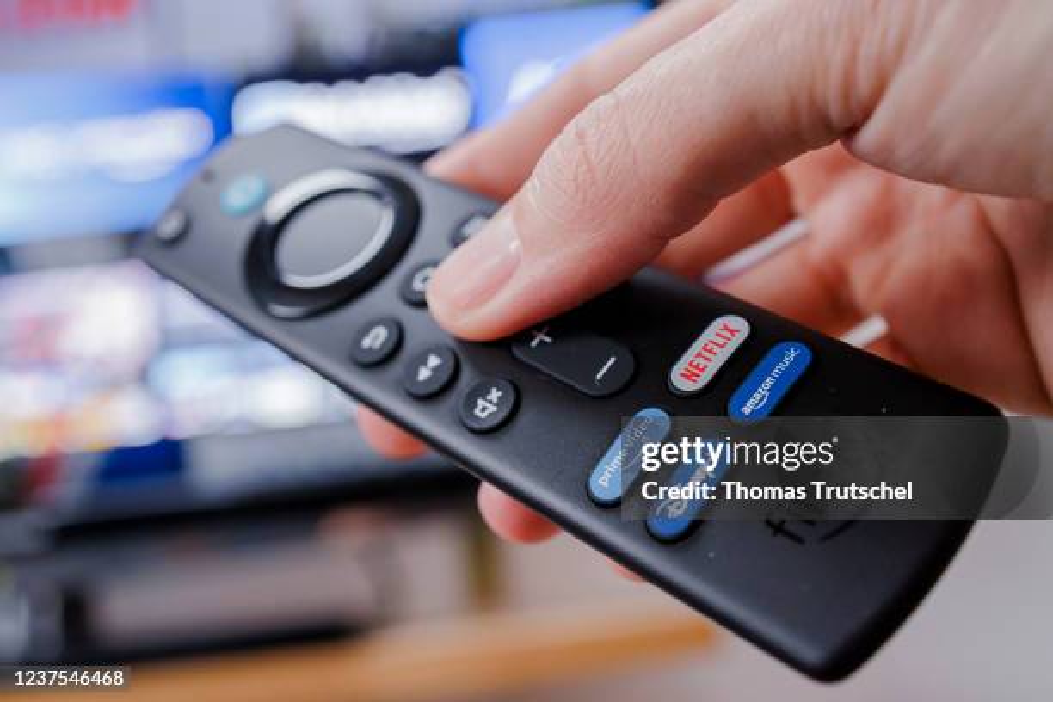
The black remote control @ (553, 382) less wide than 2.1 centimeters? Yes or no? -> No
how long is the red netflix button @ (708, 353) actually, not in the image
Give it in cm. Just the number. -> 1.4
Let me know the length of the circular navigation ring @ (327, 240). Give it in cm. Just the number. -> 3.0
